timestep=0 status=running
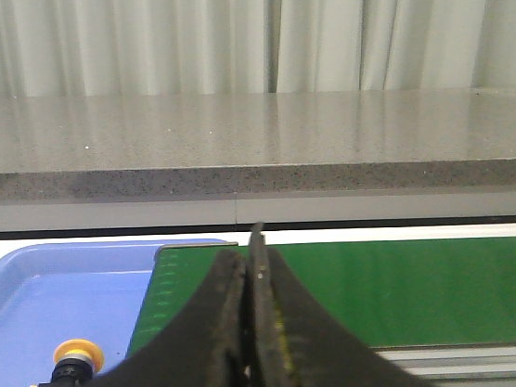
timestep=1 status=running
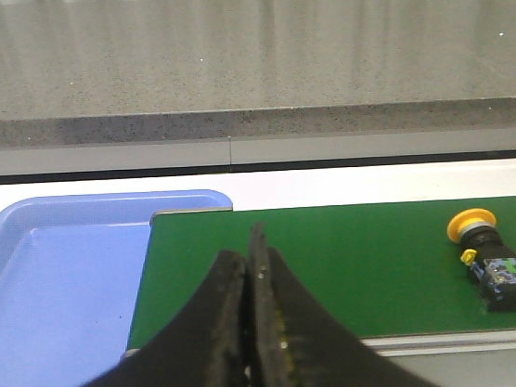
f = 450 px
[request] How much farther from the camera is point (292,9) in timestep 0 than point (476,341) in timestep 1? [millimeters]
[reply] 764 mm
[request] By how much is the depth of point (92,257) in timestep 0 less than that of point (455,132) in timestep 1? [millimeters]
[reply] 92 mm
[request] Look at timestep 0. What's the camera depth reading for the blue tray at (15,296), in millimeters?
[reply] 487 mm
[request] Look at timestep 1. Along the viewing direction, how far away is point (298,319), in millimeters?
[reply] 81 mm
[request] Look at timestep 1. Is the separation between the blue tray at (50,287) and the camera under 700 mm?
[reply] yes
